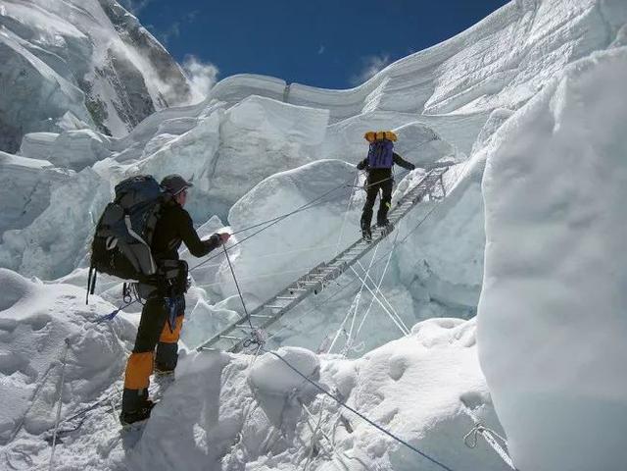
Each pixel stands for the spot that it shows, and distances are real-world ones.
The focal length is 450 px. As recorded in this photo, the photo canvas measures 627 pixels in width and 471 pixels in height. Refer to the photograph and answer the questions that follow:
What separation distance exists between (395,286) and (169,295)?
606 cm

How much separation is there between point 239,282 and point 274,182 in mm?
2051

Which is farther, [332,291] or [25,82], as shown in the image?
[25,82]

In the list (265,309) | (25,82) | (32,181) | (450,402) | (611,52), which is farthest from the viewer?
(25,82)

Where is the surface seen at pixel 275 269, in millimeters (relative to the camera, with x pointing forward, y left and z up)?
(8469, 703, -630)

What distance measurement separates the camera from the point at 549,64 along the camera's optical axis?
1293 centimetres

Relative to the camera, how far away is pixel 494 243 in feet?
6.00

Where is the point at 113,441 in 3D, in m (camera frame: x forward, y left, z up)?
(2.39, 1.06, -1.08)

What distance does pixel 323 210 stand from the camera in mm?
8328

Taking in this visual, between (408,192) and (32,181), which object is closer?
(408,192)

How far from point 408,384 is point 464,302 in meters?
5.86

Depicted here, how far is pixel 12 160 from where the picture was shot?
16.7 meters

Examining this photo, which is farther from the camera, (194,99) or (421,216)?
(194,99)

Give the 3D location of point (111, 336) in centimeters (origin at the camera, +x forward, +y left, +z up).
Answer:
(305, 136, -67)

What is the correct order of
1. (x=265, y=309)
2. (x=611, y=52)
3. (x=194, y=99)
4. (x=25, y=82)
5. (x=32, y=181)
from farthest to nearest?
1. (x=194, y=99)
2. (x=25, y=82)
3. (x=32, y=181)
4. (x=265, y=309)
5. (x=611, y=52)

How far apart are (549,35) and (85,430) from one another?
1500cm

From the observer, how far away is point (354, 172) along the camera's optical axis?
360 inches

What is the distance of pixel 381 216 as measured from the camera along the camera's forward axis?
6.08 m

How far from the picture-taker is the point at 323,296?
328 inches

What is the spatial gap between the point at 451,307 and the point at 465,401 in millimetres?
6315

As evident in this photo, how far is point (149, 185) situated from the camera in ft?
8.52

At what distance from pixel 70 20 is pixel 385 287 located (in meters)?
45.4

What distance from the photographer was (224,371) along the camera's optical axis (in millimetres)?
2756
